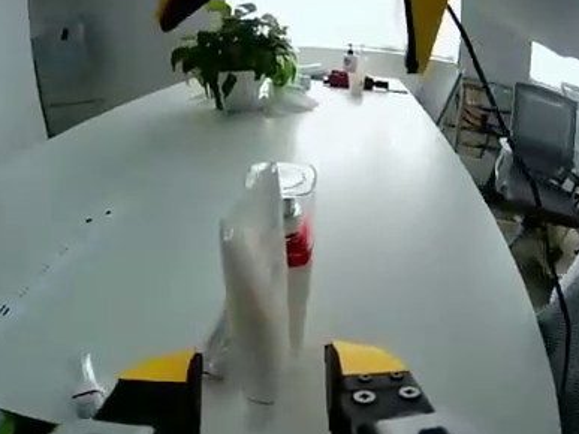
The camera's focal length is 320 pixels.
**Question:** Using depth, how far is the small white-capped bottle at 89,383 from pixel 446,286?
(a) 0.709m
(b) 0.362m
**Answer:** b

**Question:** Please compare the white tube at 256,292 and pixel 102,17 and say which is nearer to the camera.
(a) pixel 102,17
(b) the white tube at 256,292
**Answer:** b

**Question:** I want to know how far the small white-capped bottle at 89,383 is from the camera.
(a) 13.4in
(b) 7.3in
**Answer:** b

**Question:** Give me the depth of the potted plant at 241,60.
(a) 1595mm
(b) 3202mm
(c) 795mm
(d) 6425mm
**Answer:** c

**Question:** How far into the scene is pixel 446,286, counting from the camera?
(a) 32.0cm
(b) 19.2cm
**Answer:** a

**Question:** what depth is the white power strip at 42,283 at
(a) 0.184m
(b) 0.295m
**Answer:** b

